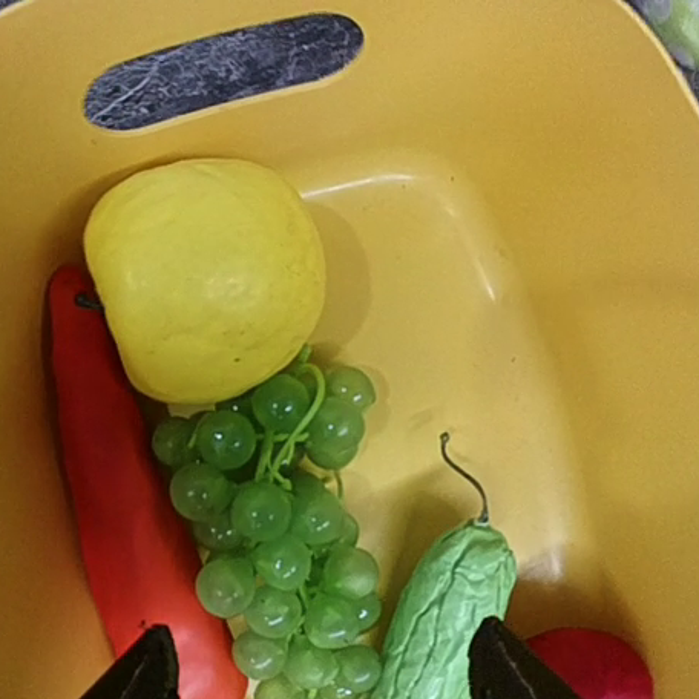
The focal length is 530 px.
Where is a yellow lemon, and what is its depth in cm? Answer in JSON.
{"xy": [201, 246], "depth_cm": 12.8}
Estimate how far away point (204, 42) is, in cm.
20.9
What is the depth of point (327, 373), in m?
0.180
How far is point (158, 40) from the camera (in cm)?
11.0
